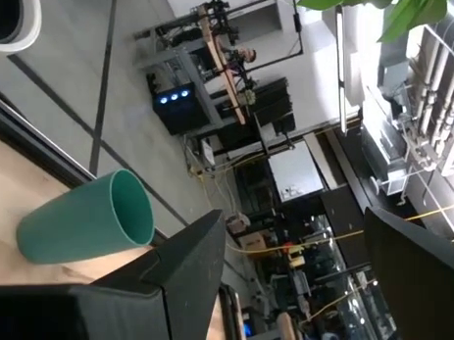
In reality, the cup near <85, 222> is 7 centimetres wide.
